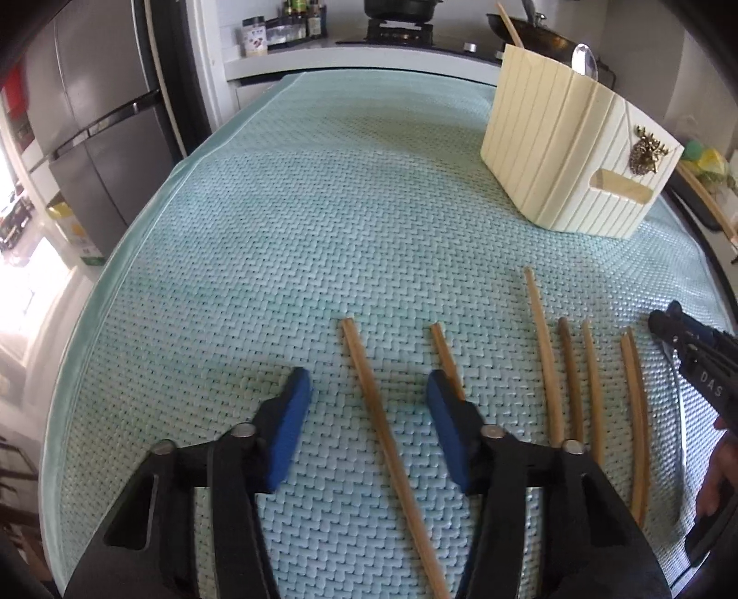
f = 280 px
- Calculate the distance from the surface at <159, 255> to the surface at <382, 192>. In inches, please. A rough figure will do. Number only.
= 7
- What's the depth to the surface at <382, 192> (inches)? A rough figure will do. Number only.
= 8
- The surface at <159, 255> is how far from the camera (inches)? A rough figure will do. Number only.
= 6
